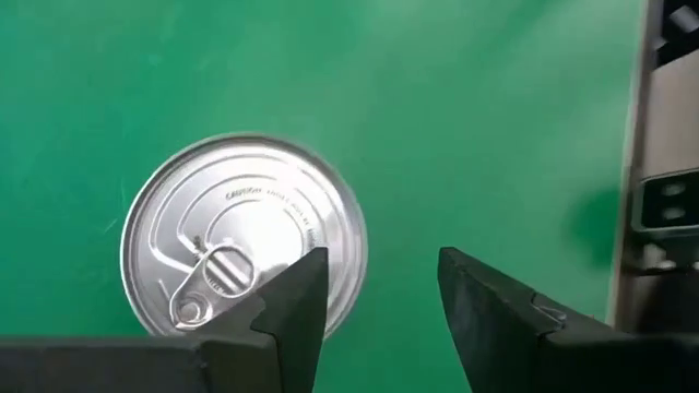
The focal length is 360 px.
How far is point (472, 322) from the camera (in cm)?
8.3
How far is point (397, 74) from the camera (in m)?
0.205
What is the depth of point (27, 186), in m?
0.132
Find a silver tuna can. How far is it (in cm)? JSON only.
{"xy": [246, 202], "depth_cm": 12.9}
